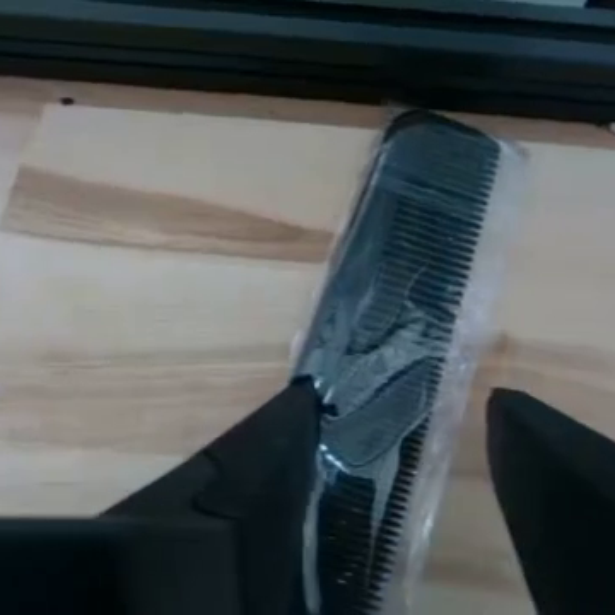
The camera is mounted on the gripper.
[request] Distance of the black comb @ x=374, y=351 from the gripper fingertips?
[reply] 14 millimeters.
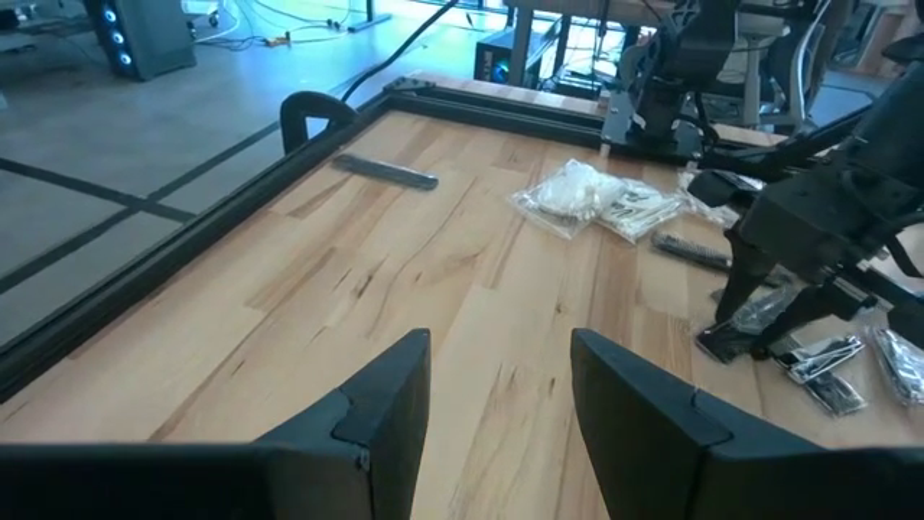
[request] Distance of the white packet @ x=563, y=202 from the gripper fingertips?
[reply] 375 millimeters.
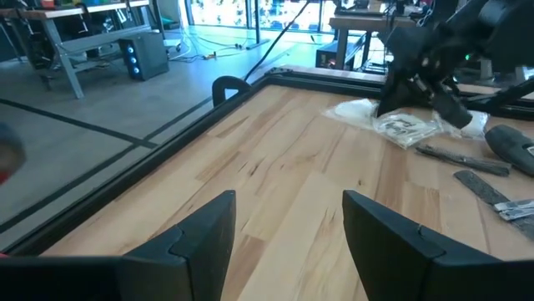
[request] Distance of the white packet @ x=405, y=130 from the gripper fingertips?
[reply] 437 millimeters.
